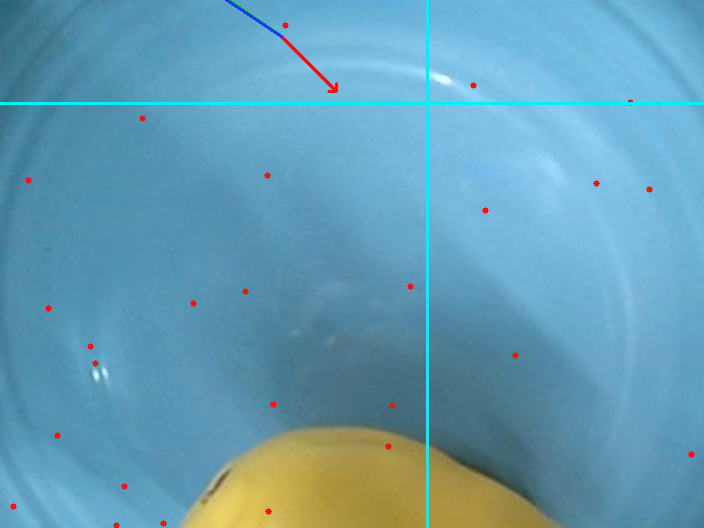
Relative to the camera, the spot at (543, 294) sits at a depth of fifteen centimetres.
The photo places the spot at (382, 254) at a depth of sixteen centimetres.
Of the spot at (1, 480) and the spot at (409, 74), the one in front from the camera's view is the spot at (409, 74).
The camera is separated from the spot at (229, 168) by sixteen centimetres.
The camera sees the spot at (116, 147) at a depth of seventeen centimetres.
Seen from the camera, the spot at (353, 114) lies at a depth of sixteen centimetres.
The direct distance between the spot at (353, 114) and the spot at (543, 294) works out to five centimetres.
